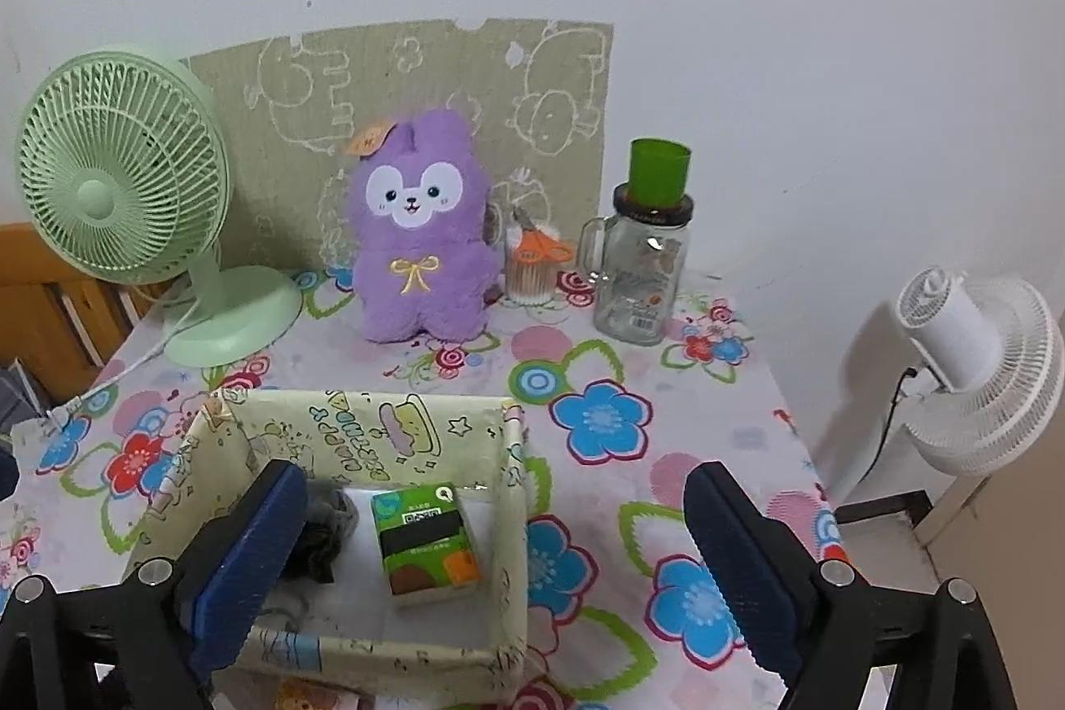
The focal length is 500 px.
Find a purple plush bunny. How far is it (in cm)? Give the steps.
Pixel: (418, 252)
Opposite edges: (357, 237), (483, 221)
Apparent size = √((483 − 357)² + (237 − 221)²) = 127 px
Actual size ≈ 12.1 cm
Distance = focal length × actual size ÷ apparent size = 500 × 12.1 ÷ 127 = 47.6 cm
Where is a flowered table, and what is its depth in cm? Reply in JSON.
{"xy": [603, 423], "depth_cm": 39.8}
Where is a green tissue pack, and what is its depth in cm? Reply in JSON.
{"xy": [426, 541], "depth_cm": 27.7}
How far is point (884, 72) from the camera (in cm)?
40.1
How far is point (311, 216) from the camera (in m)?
0.56
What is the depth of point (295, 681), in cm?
20.9
